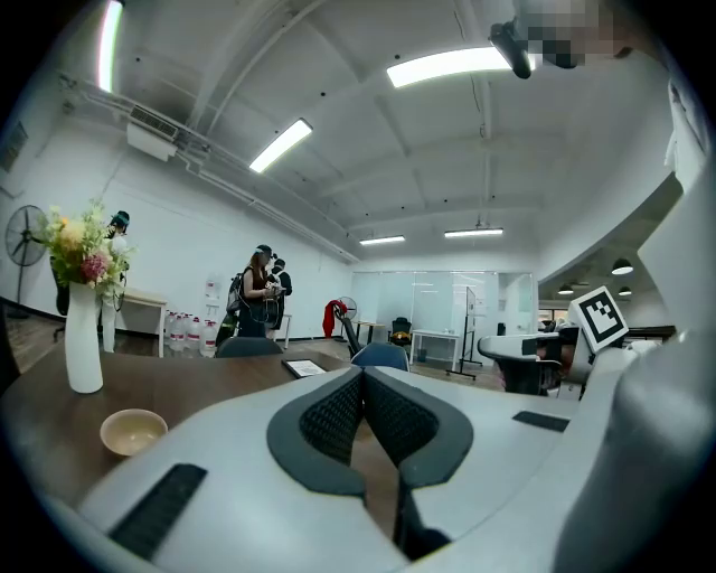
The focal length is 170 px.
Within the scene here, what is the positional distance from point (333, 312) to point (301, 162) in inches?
118.62

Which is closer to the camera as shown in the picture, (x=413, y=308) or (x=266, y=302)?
(x=266, y=302)

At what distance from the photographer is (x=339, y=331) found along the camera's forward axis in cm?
514.6

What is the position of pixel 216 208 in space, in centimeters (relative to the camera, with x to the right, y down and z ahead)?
(-259.7, -139.4, 239.4)

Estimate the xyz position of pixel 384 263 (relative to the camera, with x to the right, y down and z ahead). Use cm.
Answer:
(79.6, -67.9, 526.8)

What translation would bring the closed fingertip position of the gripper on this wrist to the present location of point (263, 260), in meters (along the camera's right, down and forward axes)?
(-1.045, -0.324, 1.580)

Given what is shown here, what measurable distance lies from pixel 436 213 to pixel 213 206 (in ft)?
15.19

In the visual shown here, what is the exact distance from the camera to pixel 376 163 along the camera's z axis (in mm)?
2763

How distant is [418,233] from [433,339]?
3.14m

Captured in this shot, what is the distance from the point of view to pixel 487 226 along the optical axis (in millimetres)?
3678

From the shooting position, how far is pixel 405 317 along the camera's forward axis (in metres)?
4.49

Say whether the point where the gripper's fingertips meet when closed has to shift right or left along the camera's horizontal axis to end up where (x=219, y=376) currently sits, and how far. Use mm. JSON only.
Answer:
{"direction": "left", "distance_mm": 456}

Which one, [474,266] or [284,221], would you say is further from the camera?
[474,266]

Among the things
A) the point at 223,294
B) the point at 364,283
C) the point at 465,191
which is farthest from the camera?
the point at 364,283

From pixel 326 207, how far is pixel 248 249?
2271mm

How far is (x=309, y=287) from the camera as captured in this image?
171.38 inches

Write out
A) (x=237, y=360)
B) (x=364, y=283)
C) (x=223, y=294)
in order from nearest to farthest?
(x=237, y=360), (x=223, y=294), (x=364, y=283)

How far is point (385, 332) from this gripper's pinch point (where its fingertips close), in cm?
469.3

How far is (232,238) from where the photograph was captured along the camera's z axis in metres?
2.70

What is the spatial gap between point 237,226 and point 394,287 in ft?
13.66

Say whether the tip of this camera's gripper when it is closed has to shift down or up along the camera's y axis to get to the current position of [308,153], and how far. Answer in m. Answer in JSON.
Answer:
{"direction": "up", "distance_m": 2.462}

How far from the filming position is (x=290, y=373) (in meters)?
0.59

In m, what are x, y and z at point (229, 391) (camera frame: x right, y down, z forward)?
(-0.364, 0.300, 0.363)

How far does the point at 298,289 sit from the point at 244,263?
1433 mm

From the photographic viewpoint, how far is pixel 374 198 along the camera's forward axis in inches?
149.87

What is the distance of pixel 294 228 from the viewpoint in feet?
11.82

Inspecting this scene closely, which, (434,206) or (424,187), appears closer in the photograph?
(424,187)
